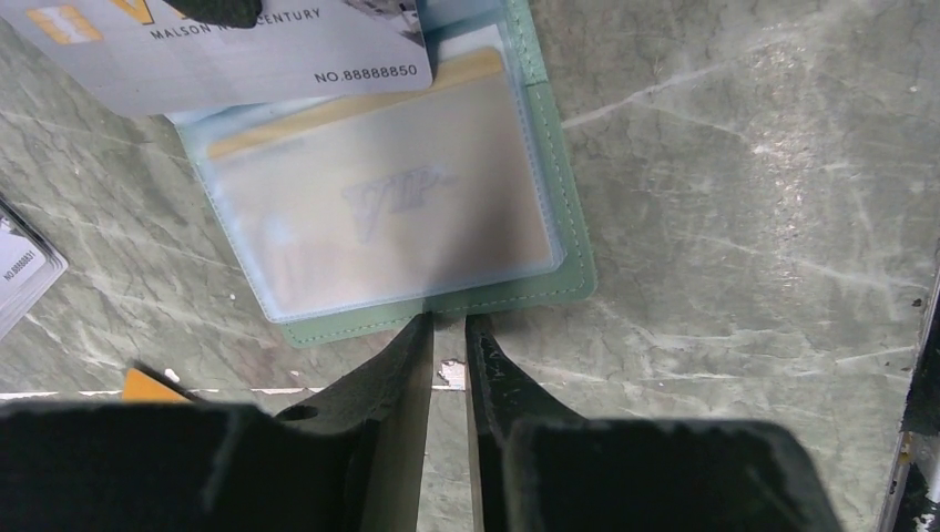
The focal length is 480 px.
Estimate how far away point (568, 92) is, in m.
0.113
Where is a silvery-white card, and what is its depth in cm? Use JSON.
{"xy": [161, 63], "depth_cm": 10.9}
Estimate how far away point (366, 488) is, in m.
0.055
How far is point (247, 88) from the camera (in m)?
0.115
